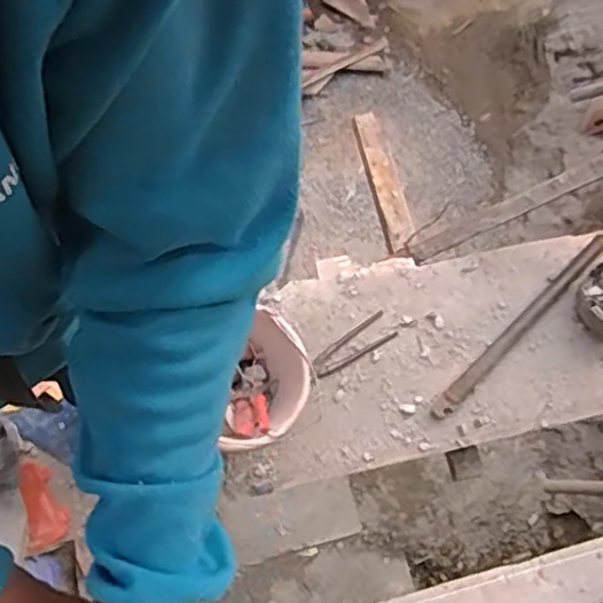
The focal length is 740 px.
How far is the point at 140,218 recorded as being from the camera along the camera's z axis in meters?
0.31

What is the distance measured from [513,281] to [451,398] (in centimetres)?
25.8

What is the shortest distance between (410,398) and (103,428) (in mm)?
1021

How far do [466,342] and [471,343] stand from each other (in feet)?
0.03

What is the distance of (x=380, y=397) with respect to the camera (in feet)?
4.38

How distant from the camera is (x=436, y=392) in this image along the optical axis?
1.34m

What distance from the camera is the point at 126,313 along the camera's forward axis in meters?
0.34

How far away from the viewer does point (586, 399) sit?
135.3 centimetres

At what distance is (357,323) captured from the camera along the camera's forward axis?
1373 mm

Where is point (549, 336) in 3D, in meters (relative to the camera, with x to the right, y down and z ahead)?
(0.457, 0.066, 1.393)

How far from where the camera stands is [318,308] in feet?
4.51

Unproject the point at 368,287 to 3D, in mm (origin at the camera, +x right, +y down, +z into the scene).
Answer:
(125, -26, 1397)

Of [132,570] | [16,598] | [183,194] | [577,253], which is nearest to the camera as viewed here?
[183,194]

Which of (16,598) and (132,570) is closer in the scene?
(132,570)

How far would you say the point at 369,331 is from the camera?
137.2 centimetres

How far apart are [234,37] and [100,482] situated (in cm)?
21.9

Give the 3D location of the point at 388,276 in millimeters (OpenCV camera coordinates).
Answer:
(162, -45, 1404)

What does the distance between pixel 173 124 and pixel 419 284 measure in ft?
3.77

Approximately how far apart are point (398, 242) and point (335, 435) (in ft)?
1.41

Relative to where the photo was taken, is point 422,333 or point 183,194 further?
point 422,333

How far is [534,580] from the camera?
556mm

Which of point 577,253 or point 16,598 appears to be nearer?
point 16,598

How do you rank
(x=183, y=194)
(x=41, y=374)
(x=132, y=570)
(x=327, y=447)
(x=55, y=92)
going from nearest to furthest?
(x=55, y=92) < (x=183, y=194) < (x=132, y=570) < (x=41, y=374) < (x=327, y=447)
